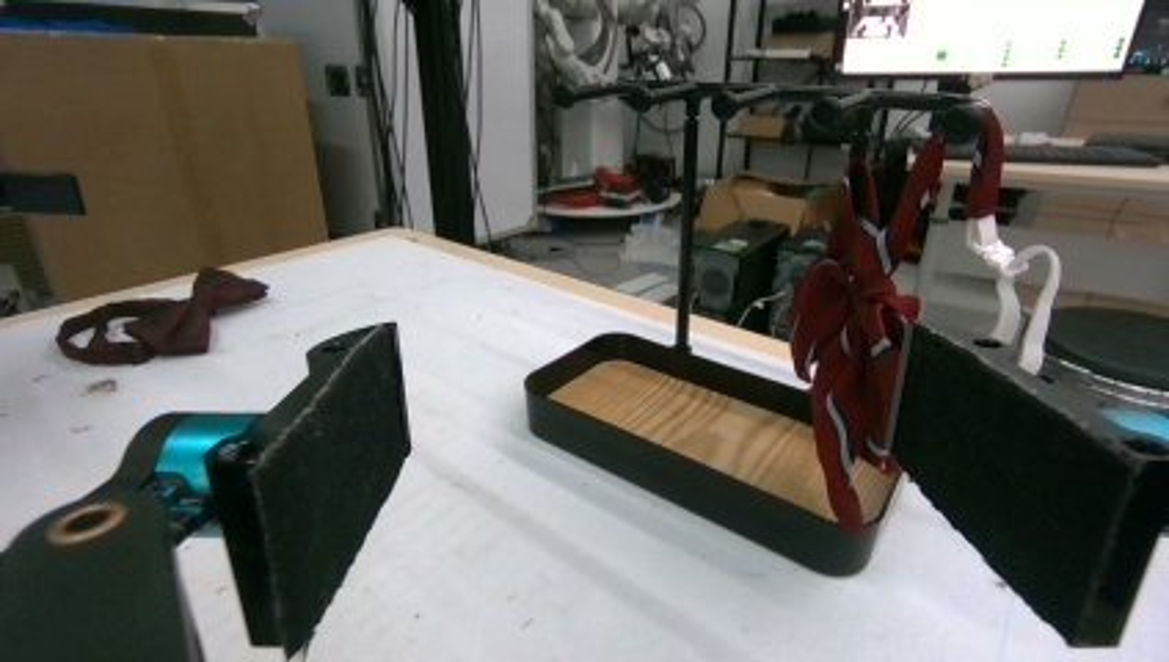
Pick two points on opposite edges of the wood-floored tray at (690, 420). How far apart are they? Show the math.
Physical size ≈ 19.8 cm
Opposite edges: (557, 359), (882, 516)
Size in pixels = √((882 - 557)² + (516 - 359)²) = 361 px
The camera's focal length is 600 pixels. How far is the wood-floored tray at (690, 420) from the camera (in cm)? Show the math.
Depth = focal length × physical size / size in pixels = 600 × 19.8 / 361 = 32.9 cm
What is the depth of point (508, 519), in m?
0.288
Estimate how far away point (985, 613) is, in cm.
24.0
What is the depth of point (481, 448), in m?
0.342
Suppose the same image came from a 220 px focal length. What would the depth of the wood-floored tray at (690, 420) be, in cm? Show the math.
Depth = focal length × physical size / size in pixels = 220 × 19.8 / 361 = 12.1 cm
